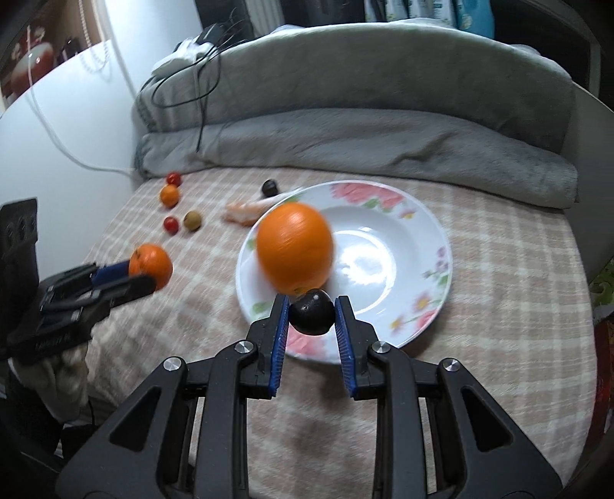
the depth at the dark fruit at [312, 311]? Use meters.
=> 0.111 m
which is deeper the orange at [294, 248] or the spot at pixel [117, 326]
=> the spot at pixel [117, 326]
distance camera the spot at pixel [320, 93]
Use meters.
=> 0.285 m
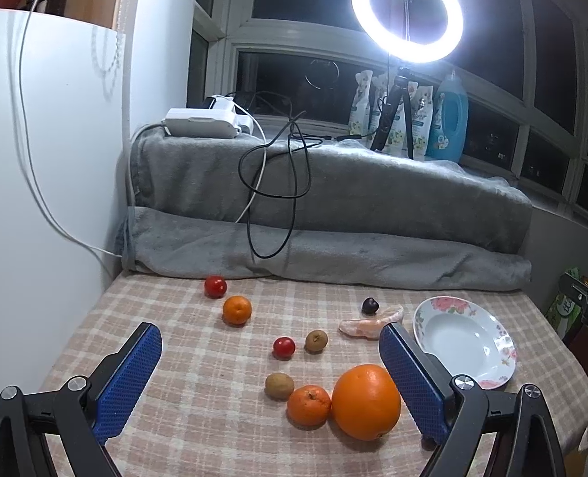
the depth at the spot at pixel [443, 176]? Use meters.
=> 0.430 m
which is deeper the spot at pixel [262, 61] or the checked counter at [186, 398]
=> the spot at pixel [262, 61]
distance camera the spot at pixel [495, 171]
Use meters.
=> 1.193 m
